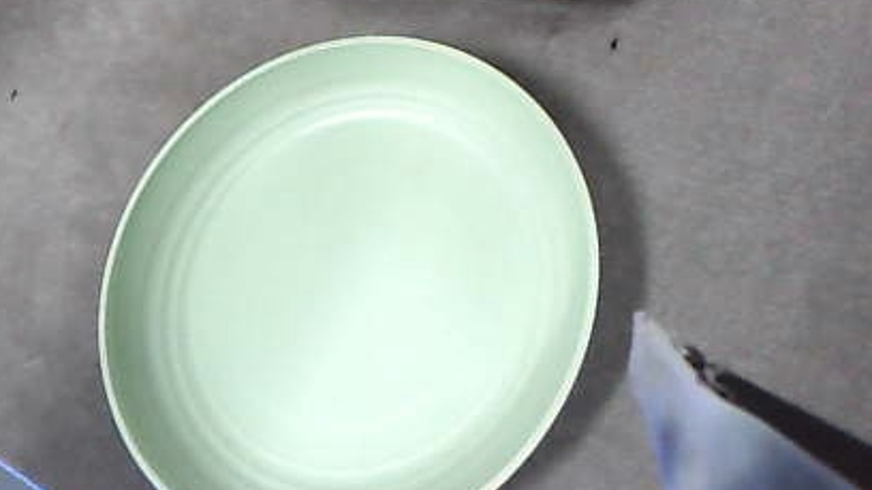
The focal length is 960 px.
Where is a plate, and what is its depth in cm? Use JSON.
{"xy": [351, 292], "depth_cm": 37.8}
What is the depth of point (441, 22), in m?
0.41
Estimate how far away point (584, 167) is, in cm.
36.3
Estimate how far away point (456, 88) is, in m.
0.39
